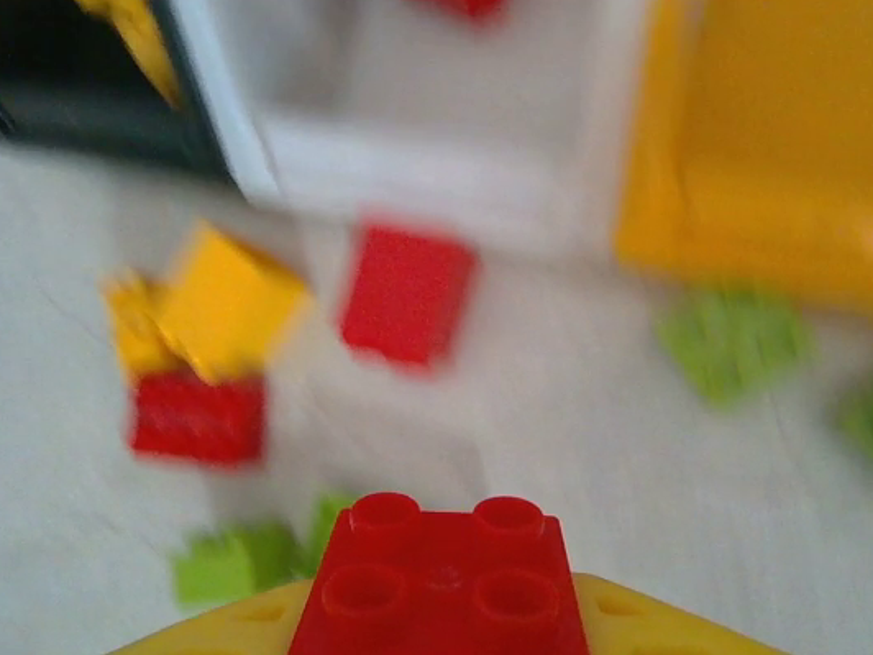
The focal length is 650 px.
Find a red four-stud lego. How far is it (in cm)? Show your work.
Location: (437, 632)
Opposite edges: (297, 627), (583, 627)
Size in the image = 583 − 297 = 286 px
Actual size ≈ 2.9 cm
Distance = focal length × actual size ÷ size in the image = 650 × 2.9 ÷ 286 = 6.6 cm
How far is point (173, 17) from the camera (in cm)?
17.1
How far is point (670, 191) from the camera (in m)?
0.15
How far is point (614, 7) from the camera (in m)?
0.13
